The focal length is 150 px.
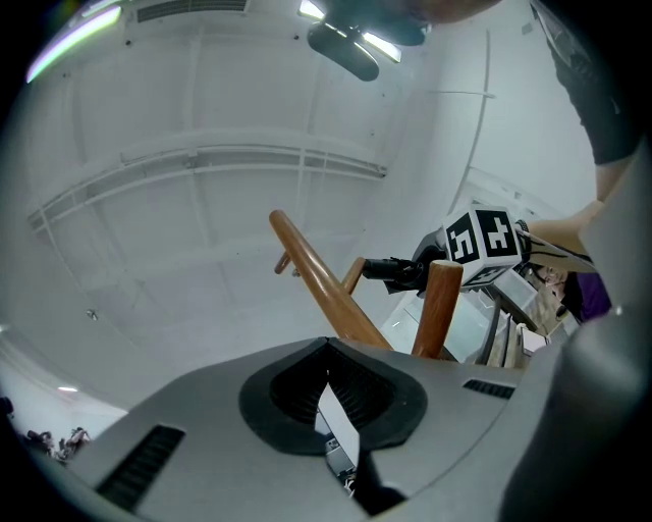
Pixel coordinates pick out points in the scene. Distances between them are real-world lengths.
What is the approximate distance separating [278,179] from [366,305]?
2940 mm

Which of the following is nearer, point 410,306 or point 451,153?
point 451,153

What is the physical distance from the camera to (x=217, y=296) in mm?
2361

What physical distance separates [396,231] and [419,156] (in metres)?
1.239

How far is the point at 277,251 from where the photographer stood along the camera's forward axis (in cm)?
247.0

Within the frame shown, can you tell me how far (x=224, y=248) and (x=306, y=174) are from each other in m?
1.560

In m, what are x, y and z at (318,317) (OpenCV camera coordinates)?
(-0.219, 1.473, 3.960)

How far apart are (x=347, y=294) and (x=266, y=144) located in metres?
1.850

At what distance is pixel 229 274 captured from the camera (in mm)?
2267

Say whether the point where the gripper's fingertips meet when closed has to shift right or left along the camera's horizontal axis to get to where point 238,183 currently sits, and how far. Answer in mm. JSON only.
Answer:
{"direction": "left", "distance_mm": 1076}

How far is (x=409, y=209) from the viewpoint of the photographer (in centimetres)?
216.3

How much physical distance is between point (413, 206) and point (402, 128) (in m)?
1.331

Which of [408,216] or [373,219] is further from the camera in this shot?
[373,219]

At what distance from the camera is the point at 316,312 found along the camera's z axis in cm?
383.7

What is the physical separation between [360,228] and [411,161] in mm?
1544

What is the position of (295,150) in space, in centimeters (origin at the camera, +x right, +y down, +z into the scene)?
(-34.7, -127.2, 150.4)

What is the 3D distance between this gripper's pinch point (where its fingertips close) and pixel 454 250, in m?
0.169

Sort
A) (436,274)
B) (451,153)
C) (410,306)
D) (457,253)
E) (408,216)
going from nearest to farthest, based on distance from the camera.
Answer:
(436,274) → (457,253) → (451,153) → (408,216) → (410,306)

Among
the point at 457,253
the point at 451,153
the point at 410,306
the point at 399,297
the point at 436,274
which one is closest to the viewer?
the point at 436,274

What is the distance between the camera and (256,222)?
80.16 inches

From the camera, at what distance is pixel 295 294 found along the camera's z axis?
10.739 feet

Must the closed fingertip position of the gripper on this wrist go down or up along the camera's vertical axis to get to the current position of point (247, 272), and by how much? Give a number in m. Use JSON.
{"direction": "down", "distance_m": 0.120}

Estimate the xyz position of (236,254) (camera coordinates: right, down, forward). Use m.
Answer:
(-1.355, -0.121, 2.134)

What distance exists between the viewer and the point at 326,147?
1652mm

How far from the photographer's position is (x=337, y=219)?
2.682m

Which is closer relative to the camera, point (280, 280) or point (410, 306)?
point (280, 280)

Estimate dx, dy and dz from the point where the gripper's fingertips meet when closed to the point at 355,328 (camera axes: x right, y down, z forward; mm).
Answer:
(18, 7, 23)
